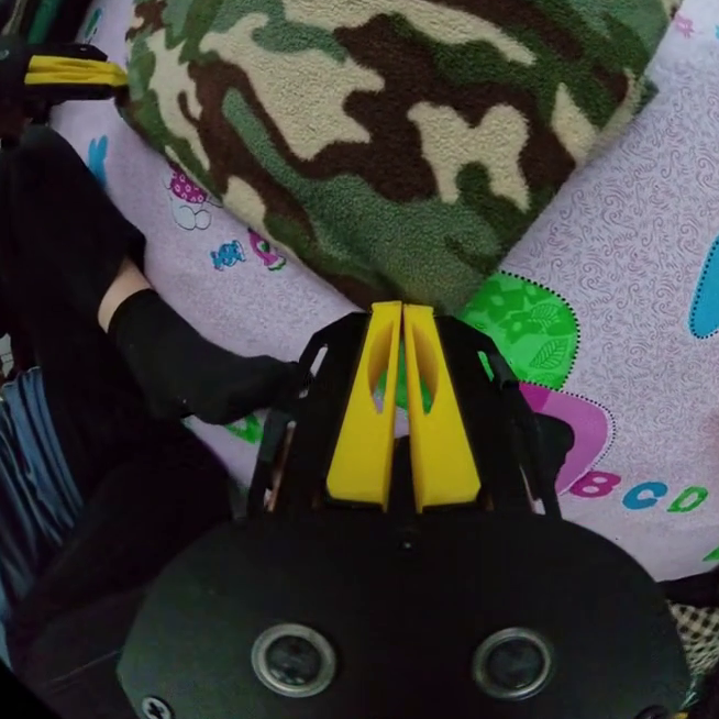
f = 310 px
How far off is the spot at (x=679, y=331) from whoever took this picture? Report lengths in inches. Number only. 4.5
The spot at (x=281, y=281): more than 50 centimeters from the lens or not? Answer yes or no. No.
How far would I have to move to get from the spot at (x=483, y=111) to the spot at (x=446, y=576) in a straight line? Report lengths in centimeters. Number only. 15.2
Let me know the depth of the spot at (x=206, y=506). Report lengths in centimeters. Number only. 39.3
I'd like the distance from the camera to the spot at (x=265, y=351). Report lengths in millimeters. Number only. 266
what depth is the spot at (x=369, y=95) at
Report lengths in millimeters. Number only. 109
